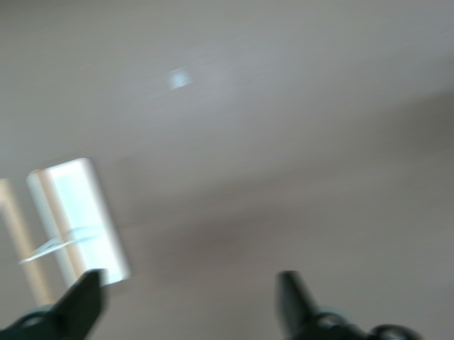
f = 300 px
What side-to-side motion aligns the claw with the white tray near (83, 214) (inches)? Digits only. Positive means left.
+8.9
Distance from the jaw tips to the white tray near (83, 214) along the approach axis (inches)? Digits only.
14.8
